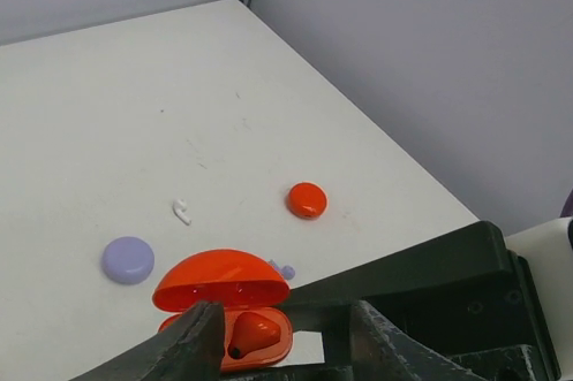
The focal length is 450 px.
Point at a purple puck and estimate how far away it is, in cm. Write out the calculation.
Position in the image: (128, 260)
Edge pixels: (102, 260), (153, 260)
Apparent size = 153 − 102 = 51 px
Actual size ≈ 4.9 cm
Depth = focal length × actual size ÷ apparent size = 450 × 4.9 ÷ 51 = 43.2 cm
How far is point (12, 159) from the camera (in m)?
0.487
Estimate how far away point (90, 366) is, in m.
0.398
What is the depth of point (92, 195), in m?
0.492
